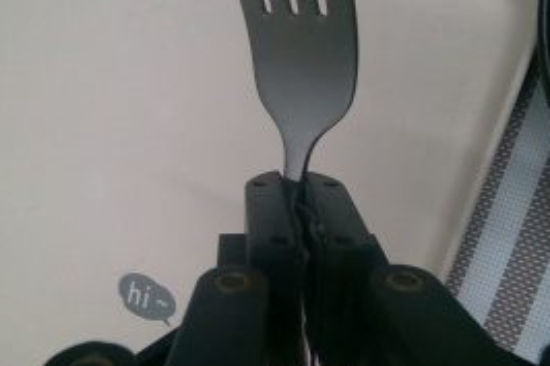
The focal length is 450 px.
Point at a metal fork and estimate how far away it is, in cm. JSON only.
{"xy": [302, 36], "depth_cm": 8.9}
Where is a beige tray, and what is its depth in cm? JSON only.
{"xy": [52, 135], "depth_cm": 23.7}
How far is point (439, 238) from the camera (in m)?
0.164
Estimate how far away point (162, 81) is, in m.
0.216
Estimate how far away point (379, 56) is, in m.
0.180
